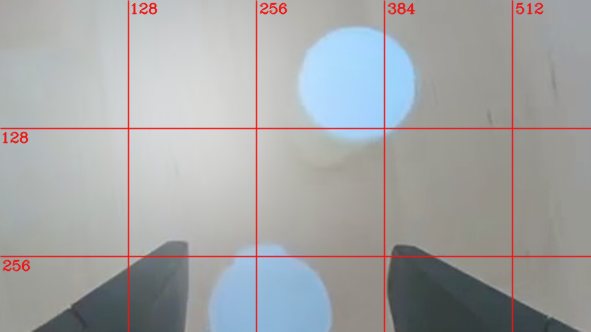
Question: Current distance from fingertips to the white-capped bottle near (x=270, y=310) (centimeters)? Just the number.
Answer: 1.1

